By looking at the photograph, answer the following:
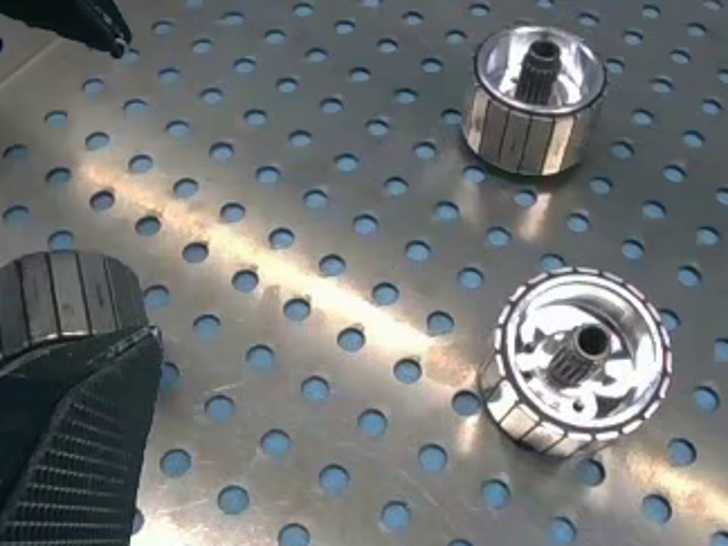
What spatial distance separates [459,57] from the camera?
1.039 ft

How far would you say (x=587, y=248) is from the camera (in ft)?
0.89

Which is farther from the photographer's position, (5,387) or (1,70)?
(1,70)

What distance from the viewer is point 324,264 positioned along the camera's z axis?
0.27 meters

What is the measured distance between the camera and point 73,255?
216 mm

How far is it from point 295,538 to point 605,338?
0.298 ft

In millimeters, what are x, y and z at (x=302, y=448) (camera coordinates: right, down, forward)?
(-16, 45, 232)

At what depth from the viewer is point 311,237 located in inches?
10.61

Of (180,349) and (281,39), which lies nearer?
(180,349)

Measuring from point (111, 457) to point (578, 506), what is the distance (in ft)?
0.54

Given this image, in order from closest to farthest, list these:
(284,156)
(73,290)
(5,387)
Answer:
(5,387)
(73,290)
(284,156)

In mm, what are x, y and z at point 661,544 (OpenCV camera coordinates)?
(74, 67, 221)

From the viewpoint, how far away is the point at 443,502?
8.87 inches

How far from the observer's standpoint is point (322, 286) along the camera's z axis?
0.851 feet

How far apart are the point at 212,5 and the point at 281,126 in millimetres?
66

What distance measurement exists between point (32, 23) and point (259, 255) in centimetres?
9.7

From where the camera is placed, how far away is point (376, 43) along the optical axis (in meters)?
0.32

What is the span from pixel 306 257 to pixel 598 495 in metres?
0.10

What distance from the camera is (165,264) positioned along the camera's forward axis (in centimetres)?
26.2

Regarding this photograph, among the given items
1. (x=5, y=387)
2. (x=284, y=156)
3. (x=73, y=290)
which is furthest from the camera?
(x=284, y=156)

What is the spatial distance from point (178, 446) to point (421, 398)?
65 mm

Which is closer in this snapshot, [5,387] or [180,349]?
[5,387]

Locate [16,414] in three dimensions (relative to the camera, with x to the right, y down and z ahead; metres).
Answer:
(-0.029, 0.012, 0.075)
